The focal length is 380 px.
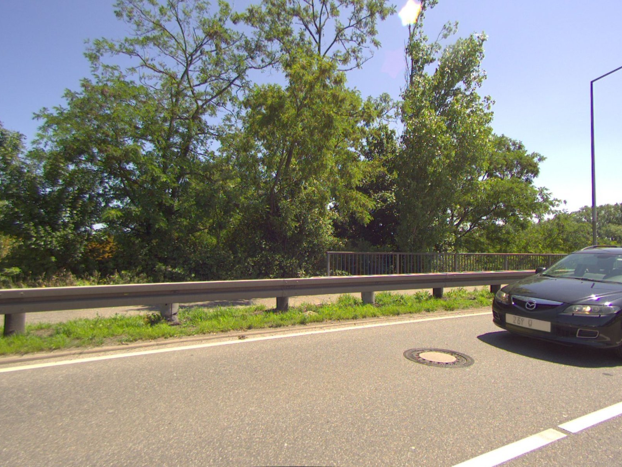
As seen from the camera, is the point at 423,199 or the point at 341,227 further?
the point at 341,227

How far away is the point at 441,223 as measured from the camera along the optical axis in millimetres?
13292

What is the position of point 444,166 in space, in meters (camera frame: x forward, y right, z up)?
(13.03, 4.50, 2.15)

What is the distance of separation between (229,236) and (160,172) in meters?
3.19

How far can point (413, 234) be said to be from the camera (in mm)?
13168

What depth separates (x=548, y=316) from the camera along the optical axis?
5.51 m

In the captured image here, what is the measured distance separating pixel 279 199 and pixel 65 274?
591 cm

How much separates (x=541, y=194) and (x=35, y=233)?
62.1 ft

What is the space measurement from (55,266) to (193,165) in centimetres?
406

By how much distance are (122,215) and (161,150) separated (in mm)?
1964

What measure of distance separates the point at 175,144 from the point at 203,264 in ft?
13.4

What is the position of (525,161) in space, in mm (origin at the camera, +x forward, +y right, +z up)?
(19127, 10525, 3401)

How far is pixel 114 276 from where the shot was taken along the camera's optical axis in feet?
28.1

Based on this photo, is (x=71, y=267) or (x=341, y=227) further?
(x=341, y=227)

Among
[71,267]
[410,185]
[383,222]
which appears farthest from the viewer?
[383,222]

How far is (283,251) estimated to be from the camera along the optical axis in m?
11.9

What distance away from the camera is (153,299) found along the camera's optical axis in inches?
218

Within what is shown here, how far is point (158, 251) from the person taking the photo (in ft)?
32.1

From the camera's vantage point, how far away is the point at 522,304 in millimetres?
5790

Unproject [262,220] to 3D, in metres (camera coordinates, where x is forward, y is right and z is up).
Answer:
(11.63, -1.50, 0.38)

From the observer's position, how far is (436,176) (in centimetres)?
1243

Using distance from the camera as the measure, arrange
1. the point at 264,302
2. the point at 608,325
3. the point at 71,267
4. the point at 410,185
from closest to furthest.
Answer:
the point at 608,325 → the point at 264,302 → the point at 71,267 → the point at 410,185

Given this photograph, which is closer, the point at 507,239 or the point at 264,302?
the point at 264,302
